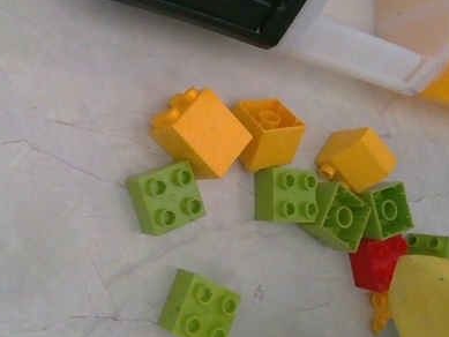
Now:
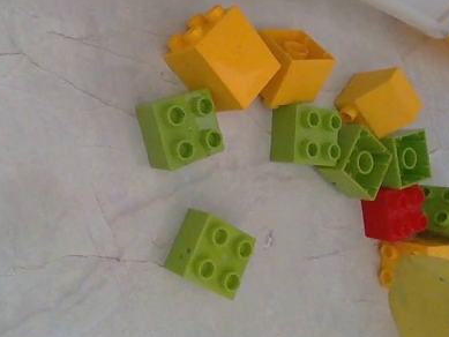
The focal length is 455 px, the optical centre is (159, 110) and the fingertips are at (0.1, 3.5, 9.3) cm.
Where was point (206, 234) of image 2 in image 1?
[192, 293]
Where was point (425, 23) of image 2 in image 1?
[393, 84]
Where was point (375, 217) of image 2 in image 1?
[362, 268]
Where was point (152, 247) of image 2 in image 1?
[146, 306]
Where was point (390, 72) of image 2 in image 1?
[362, 131]
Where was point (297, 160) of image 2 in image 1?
[276, 220]
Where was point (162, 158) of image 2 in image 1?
[149, 225]
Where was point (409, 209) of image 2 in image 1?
[393, 259]
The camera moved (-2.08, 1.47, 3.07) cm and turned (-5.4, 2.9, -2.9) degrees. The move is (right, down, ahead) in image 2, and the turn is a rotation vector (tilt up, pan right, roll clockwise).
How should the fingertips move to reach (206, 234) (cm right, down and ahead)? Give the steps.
Match in image 1: (192, 293)
Lens distortion: small
Without the rotation = (192, 293) rotated by (5.4, -2.9, 2.9) degrees = (160, 245)
Shift in x = 160 - 206 = -46 px
Pixels from centre = 160 - 159 = 1 px
Depth = (focal length * move right - pixels from centre * move ahead) / shift = (455 * (-2.08) - 1 * 3.07) / (-46) = (-946.4 - 3.07) / (-46) = -949.47 / (-46) = 20.6 cm
Right of the camera = (x - centre x) * depth / focal length = (206 - 159) * 20.6 / 455 = 2.1 cm
Down from the camera = (y - centre y) * depth / focal length = (234 - 110) * 20.6 / 455 = 5.6 cm
Offset = (right, down, depth) - fingertips = (2.1, 5.6, 20.6) - (0.1, 3.5, 9.3) = (2.0, 2.1, 11.3) cm
Between the fingers? no
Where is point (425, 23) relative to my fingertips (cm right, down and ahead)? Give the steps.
Match in image 1: (393, 84)
Lens distortion: small
Without the rotation = (393, 84) rotated by (5.4, -2.9, 2.9) degrees = (368, 53)
Shift in x = 368 - 425 = -57 px
Pixels from centre = 368 - 159 = 209 px
Depth = (focal length * move right - pixels from centre * move ahead) / shift = (455 * (-2.08) - 209 * 3.07) / (-57) = (-946.4 - 641.63) / (-57) = -1588.03 / (-57) = 27.9 cm
Right of the camera ≈ 16.5 cm
Down from the camera ≈ -5.4 cm
Offset = (right, down, depth) - fingertips = (16.5, -5.4, 27.9) - (0.1, 3.5, 9.3) = (16.4, -8.9, 18.6) cm
Between the fingers? no
